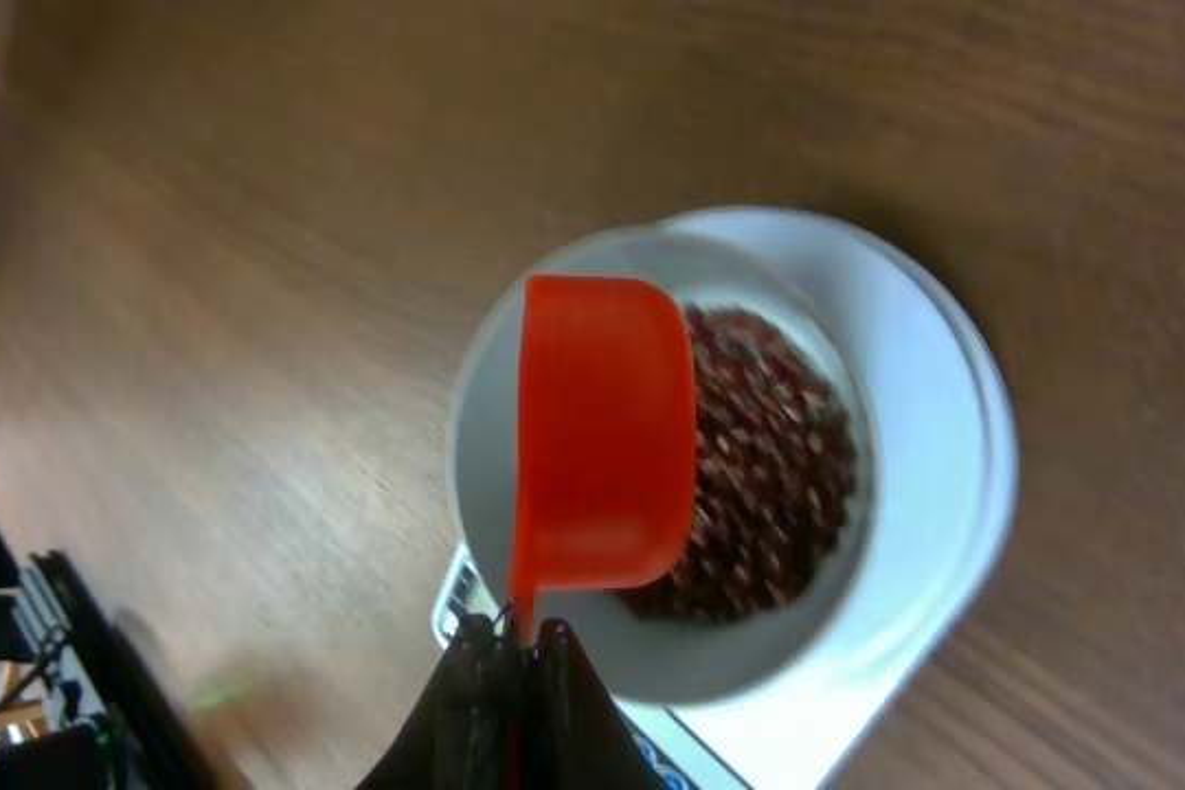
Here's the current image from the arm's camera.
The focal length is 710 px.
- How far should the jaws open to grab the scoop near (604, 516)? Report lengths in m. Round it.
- About 0.03 m across.
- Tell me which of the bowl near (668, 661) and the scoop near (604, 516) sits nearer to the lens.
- The scoop is closer to the camera.
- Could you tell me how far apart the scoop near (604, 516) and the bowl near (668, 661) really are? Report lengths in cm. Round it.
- roughly 9 cm
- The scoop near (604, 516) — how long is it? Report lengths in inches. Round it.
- Roughly 2 in.
